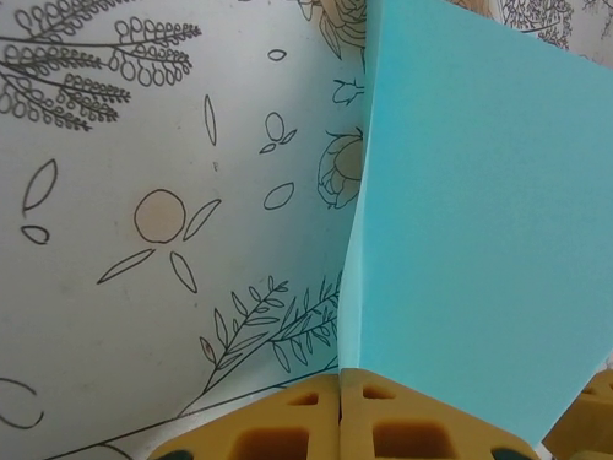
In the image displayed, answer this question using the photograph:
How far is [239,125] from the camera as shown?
8.9cm

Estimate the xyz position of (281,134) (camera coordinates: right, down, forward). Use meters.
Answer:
(-0.005, -0.019, 0.096)

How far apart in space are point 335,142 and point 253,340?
0.046m

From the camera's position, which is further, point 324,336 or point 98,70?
point 324,336

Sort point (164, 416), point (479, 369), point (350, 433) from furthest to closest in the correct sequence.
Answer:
point (479, 369) > point (164, 416) > point (350, 433)

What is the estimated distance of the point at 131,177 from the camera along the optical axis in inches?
3.03

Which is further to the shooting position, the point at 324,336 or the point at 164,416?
the point at 324,336

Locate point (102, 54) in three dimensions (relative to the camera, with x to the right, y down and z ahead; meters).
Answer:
(-0.029, -0.025, 0.070)

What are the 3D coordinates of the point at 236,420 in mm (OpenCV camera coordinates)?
(-10, 29, 74)

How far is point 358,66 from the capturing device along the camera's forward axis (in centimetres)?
10.7

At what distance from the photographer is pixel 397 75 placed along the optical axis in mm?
103

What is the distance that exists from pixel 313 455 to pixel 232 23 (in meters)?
0.070

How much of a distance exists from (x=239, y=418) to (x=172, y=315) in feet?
0.077

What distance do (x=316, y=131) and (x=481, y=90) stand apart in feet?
0.120

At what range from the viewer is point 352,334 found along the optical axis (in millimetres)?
114

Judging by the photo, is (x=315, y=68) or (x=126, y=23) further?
(x=315, y=68)

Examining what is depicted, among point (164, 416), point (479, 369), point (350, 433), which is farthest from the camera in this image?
point (479, 369)

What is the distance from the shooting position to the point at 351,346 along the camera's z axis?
114 millimetres

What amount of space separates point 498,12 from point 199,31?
4.25 inches

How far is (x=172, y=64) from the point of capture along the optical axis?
0.255 ft

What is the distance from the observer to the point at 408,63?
0.103m

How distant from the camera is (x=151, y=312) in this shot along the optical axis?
0.277 ft
